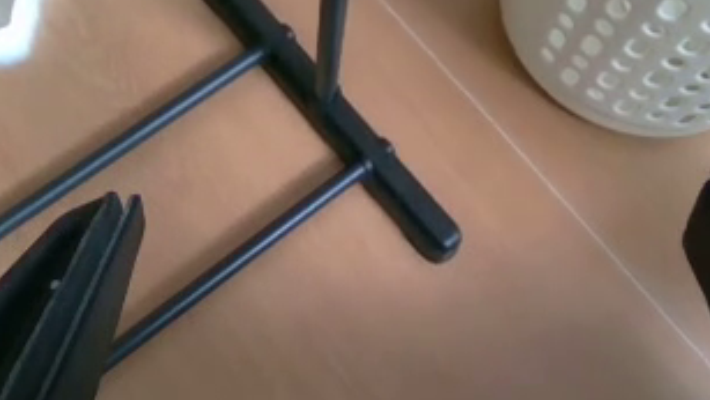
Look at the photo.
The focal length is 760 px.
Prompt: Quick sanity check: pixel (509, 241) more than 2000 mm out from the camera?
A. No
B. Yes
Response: A. No

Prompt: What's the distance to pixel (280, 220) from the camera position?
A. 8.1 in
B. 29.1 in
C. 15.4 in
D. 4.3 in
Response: B. 29.1 in

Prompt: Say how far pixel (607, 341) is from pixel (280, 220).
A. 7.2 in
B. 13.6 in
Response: B. 13.6 in

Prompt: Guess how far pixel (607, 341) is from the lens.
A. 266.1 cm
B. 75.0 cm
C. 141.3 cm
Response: B. 75.0 cm

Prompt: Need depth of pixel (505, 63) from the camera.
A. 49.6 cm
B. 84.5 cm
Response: B. 84.5 cm

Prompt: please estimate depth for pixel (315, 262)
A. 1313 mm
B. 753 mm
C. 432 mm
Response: B. 753 mm

